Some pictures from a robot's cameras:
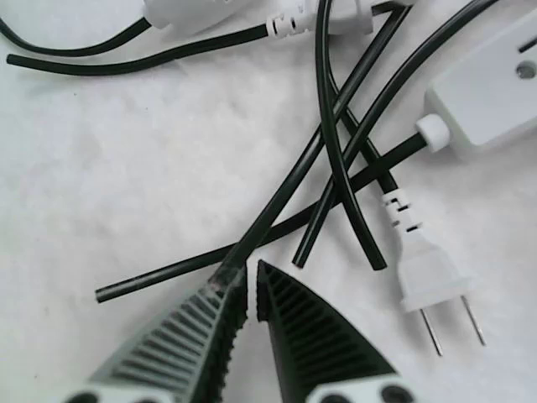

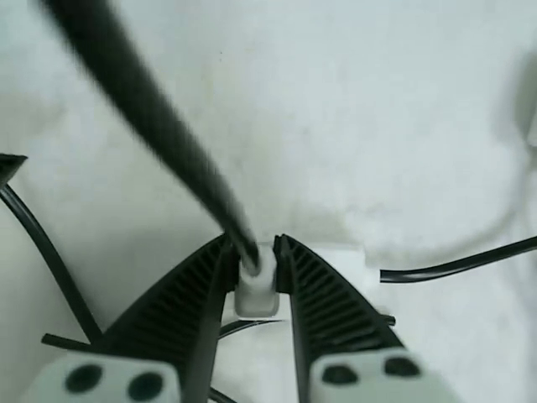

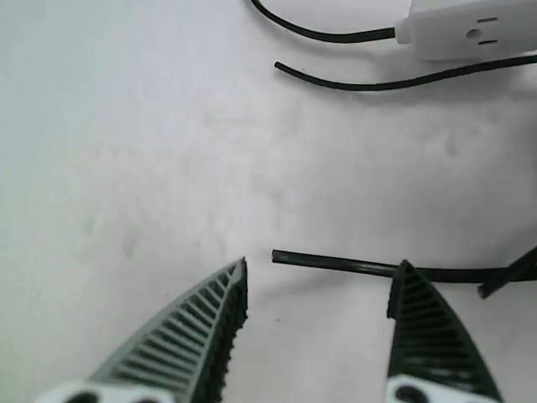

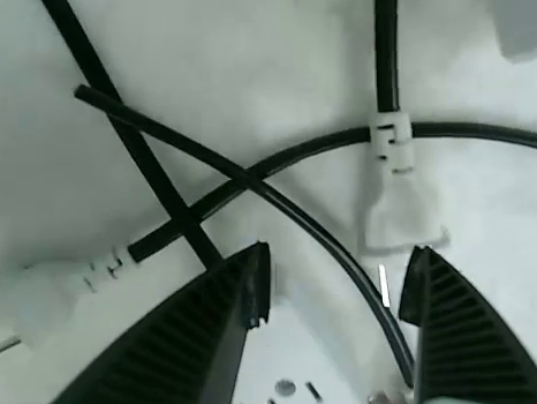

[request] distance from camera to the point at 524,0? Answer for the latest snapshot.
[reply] Maybe 0.10 meters.
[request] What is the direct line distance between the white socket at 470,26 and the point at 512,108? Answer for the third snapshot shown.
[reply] About 0.04 meters apart.
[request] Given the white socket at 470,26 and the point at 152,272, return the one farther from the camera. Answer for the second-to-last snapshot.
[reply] The point at 152,272 is farther.
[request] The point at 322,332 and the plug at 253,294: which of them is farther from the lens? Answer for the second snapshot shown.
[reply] The plug at 253,294 sits farther back.
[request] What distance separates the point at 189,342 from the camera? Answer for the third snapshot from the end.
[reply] Estimated at 0.09 meters.
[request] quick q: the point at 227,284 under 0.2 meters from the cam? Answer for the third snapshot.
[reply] yes
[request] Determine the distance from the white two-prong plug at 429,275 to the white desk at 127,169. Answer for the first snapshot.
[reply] They're about 0.13 meters apart.
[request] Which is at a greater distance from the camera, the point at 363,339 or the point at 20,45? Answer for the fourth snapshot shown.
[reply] That would be the point at 363,339.
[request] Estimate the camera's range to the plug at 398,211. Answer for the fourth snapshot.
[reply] The depth is 0.14 meters.
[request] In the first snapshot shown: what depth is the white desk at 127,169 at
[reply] 0.17 meters from the camera.
